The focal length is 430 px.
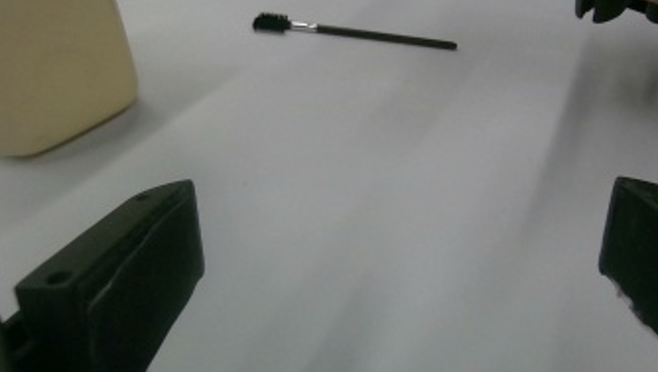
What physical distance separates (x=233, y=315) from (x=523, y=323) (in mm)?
128

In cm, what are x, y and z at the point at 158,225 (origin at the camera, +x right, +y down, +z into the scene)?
(-3.0, 0.7, 7.7)

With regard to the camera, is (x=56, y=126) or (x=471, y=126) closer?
(x=56, y=126)

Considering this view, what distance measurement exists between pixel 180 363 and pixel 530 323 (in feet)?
0.491

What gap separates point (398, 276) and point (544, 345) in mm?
70

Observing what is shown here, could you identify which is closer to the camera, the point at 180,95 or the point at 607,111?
the point at 180,95

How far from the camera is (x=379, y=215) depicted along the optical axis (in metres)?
0.223

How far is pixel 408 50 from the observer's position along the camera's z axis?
33.1 cm

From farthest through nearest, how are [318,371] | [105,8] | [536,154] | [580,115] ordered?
[580,115], [536,154], [105,8], [318,371]

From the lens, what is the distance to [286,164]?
0.793ft

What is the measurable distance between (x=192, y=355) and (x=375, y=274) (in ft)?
0.275

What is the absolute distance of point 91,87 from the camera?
22.7 cm

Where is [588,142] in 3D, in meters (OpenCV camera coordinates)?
(0.175, -0.029, 0.275)

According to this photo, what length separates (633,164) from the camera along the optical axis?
263 millimetres

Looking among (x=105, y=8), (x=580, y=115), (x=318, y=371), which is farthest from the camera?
(x=580, y=115)

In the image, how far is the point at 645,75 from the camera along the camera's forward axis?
1.101 feet

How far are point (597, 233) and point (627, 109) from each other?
13.8cm

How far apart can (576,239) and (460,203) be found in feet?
0.211

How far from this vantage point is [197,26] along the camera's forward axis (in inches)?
12.86

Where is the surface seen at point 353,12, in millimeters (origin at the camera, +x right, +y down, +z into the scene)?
(22, -151, 363)

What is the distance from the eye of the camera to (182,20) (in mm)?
330

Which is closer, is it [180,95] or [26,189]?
[26,189]

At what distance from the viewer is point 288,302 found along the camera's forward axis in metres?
0.189
